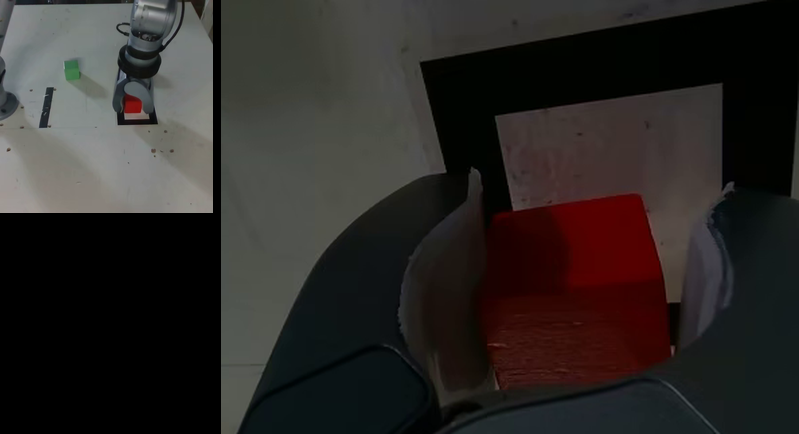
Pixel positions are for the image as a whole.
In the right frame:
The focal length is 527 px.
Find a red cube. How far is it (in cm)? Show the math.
Pixel: (574, 295)
Edge pixels: (481, 307), (661, 280)
Size in the image = √((661 − 481)² + (307 − 280)²) = 182 px
Physical size ≈ 3.9 cm
Depth = focal length × physical size / size in the image = 527 × 3.9 / 182 = 11.3 cm
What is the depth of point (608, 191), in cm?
15.6
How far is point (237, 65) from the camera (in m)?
0.157
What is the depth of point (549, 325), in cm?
11.4
